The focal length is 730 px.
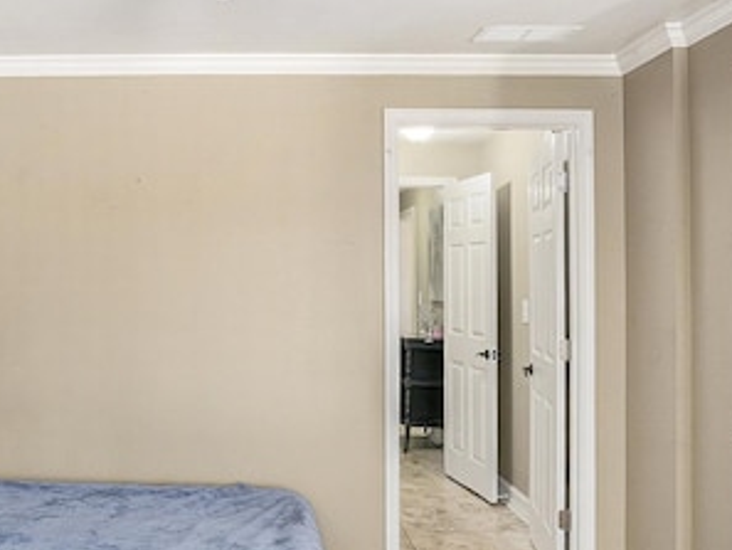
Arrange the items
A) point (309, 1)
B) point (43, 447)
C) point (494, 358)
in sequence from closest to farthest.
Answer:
point (309, 1), point (43, 447), point (494, 358)

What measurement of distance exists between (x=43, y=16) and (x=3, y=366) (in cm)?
156

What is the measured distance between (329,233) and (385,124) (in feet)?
1.83

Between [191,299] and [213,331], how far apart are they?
0.18m

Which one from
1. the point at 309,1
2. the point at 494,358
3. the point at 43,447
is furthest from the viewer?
the point at 494,358

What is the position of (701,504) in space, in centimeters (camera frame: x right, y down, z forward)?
(124, 87, 294)

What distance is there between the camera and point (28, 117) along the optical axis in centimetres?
317

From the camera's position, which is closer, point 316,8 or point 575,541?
point 316,8

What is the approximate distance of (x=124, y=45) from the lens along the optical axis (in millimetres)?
3025

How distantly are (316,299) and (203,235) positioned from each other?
596 mm

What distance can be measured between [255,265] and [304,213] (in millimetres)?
326

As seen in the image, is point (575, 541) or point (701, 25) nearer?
point (701, 25)

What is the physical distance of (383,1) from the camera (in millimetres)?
2618

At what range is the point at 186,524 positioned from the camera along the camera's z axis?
8.57 feet

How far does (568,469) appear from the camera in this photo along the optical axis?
11.3ft

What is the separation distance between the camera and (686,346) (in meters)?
3.01

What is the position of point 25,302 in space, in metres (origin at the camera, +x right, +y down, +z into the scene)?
(-1.57, 0.12, 3.16)

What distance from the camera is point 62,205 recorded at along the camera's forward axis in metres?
3.18

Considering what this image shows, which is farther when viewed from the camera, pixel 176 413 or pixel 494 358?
pixel 494 358

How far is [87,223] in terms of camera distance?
10.5ft

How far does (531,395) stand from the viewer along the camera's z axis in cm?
417

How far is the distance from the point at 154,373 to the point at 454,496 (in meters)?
2.51

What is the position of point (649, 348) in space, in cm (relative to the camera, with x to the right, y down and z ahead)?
(116, 31, 321)
